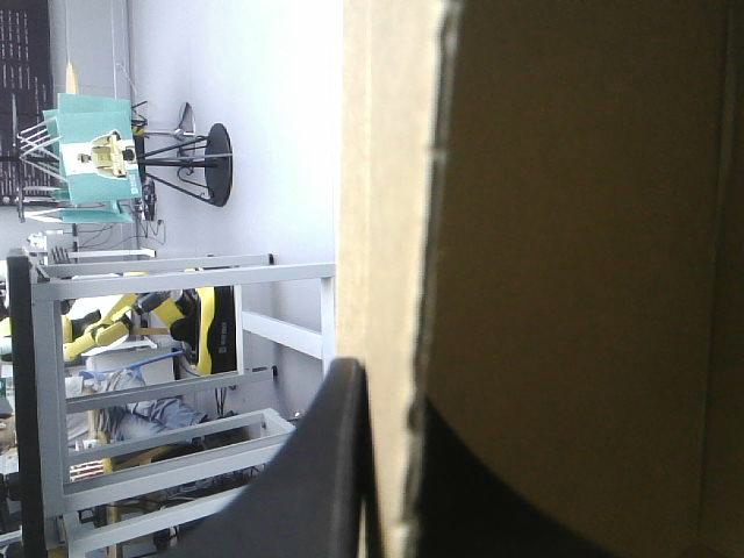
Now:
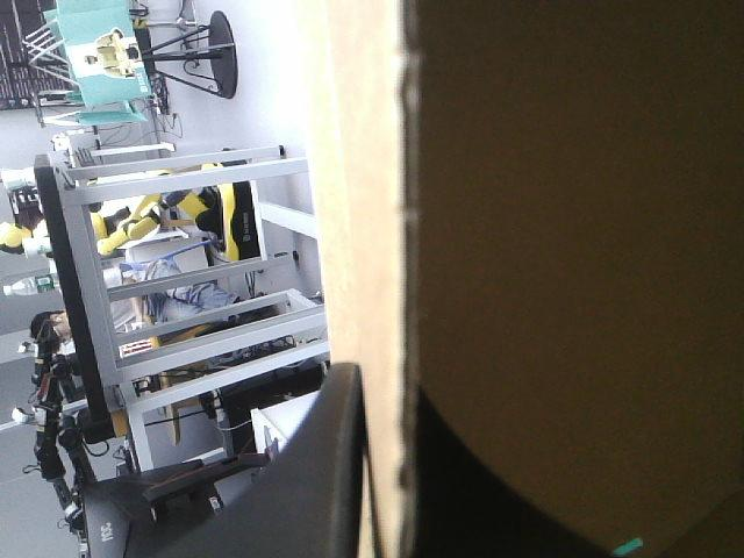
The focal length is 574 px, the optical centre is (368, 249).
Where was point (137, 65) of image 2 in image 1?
[131, 167]
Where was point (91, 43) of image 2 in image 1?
[87, 142]
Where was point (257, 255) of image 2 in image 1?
[233, 368]
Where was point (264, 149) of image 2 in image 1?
[251, 256]
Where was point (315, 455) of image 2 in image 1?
on the gripper
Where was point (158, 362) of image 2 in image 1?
[110, 490]
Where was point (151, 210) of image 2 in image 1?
[124, 315]
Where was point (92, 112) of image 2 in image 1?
[76, 210]
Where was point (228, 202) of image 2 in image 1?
[207, 310]
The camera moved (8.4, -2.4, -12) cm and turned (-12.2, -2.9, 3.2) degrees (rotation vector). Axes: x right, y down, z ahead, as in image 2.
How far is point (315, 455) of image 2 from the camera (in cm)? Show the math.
Same point in image 1: it moves with the camera, so can't triangulate
Estimated depth ≈ 8.1 cm
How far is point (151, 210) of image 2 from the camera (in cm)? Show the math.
Same point in image 1: (124, 315)
Lens distortion: small
With the camera's turn undone = (124, 315) rotated by (12.2, 2.9, -3.2) degrees = (159, 205)
Disparity in x = 159 - 151 = 8 px, too small to triangulate
Estimated depth ≈ 313.6 cm
